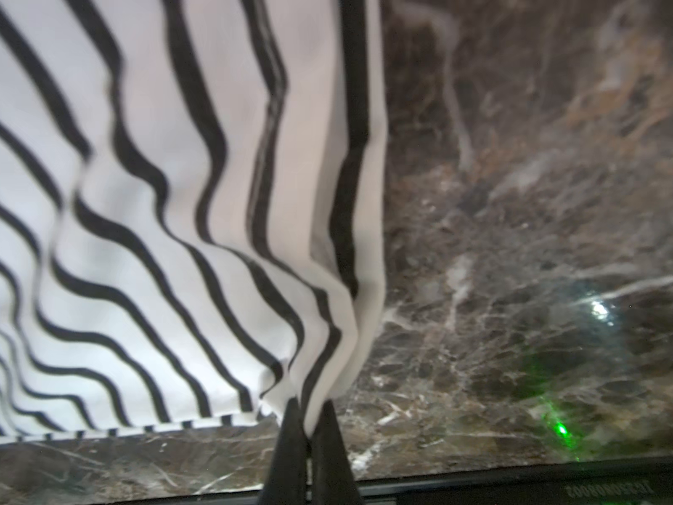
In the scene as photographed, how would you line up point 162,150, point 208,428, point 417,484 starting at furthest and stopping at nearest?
point 417,484, point 208,428, point 162,150

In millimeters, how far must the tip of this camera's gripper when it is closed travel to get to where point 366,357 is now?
27

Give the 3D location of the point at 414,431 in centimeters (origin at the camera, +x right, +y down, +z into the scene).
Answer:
(3.5, 7.6, 13.4)

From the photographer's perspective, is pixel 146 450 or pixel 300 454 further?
pixel 146 450

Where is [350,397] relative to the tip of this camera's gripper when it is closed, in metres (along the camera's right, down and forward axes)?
(0.014, 0.007, 0.026)

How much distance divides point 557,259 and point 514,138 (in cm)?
3.9

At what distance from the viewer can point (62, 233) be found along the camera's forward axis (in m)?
0.07

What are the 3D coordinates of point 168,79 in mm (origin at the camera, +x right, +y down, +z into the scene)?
(-37, -35, 58)

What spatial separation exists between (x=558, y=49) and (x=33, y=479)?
31.3 centimetres

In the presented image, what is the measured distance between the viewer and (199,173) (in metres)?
0.07

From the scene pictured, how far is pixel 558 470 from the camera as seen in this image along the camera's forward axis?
0.15 meters

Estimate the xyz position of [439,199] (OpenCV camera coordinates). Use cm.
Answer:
(2.7, -1.3, 7.8)

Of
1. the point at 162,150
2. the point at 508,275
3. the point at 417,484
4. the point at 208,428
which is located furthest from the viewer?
the point at 417,484

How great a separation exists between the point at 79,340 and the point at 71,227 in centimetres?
4.8

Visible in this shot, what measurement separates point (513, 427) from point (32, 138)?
0.634 feet

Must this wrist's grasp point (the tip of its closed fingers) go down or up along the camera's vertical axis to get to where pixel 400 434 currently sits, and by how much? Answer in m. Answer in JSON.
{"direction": "down", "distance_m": 0.028}

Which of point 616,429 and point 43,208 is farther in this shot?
point 616,429

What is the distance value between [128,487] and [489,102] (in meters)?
0.26

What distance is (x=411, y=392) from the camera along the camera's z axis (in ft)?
0.39

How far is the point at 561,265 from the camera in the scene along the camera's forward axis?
8.9cm

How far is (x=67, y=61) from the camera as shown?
0.06m

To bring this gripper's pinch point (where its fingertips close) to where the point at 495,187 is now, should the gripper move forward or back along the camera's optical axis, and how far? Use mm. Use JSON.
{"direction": "back", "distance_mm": 18}

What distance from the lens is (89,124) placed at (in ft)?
0.20

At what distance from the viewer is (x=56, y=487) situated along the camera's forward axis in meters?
0.17

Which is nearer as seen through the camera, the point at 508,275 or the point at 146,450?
the point at 508,275

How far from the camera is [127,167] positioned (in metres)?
0.07

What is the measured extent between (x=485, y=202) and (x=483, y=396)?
0.08 m
